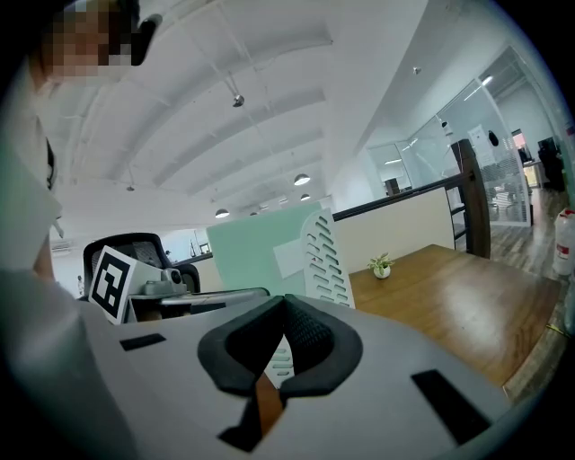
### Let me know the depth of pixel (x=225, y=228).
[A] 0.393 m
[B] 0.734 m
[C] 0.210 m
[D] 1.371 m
C

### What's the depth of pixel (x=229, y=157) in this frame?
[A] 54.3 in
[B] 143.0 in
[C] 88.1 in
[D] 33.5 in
B

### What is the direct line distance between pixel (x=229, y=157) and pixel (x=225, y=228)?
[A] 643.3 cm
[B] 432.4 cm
B

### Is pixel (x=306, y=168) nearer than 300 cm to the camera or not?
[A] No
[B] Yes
A

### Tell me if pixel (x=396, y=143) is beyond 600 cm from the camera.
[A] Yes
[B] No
B

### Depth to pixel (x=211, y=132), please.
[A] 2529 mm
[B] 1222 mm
A

